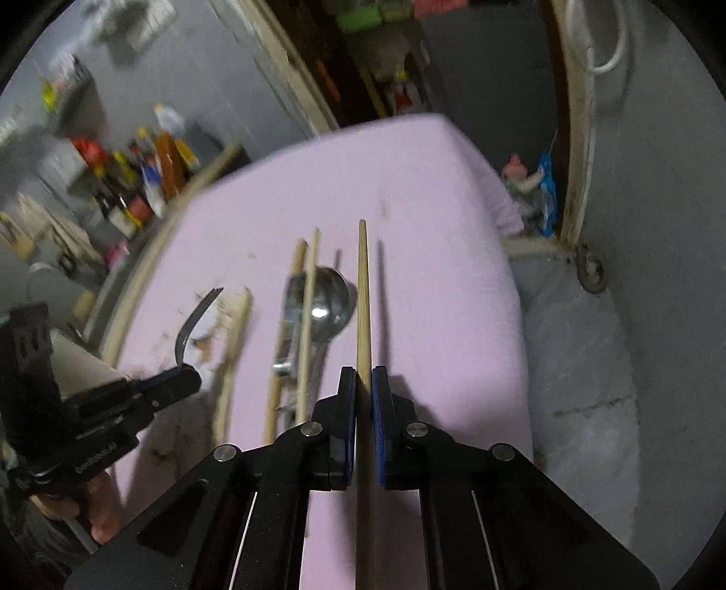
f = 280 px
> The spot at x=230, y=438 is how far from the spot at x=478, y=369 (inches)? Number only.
6.4
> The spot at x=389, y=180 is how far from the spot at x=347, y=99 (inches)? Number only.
44.4
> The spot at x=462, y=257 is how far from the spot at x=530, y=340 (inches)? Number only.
32.1
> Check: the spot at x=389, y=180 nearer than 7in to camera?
No.
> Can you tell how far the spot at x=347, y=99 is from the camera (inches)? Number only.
40.0
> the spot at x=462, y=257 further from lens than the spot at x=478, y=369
Yes.
